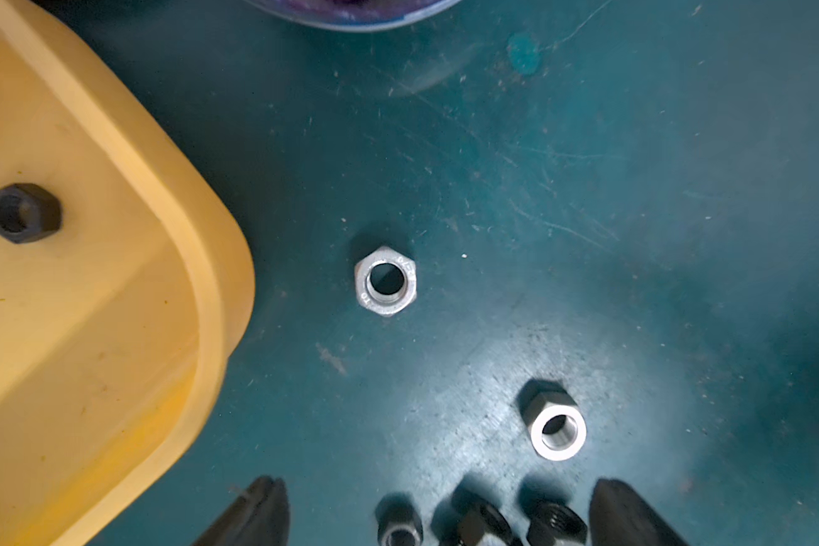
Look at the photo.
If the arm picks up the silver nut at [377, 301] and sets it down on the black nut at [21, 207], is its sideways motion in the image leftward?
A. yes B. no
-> A
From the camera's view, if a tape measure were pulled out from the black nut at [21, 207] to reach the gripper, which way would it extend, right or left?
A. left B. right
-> B
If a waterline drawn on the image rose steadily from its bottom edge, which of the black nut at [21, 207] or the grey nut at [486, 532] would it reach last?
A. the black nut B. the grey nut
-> A
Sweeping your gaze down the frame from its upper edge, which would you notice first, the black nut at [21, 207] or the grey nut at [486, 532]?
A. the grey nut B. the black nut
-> B
